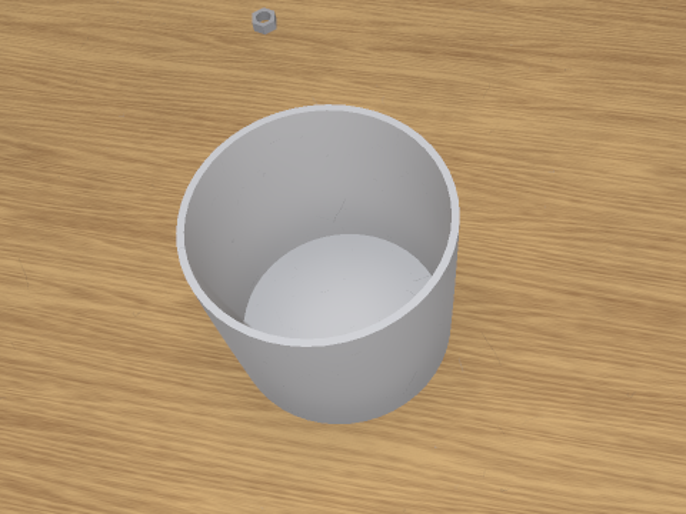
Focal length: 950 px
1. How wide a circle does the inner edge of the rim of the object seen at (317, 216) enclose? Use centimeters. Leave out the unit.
10.4
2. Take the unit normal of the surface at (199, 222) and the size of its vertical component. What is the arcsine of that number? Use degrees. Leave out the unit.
2
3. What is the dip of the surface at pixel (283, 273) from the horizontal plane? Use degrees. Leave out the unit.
0
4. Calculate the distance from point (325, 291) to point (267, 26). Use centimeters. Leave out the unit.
17.3
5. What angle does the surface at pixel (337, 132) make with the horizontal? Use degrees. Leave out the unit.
88
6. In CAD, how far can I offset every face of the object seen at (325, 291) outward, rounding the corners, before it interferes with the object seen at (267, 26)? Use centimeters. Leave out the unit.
13.9
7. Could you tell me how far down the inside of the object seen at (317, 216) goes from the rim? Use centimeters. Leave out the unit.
9.2
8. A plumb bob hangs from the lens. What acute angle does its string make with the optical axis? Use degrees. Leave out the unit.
30
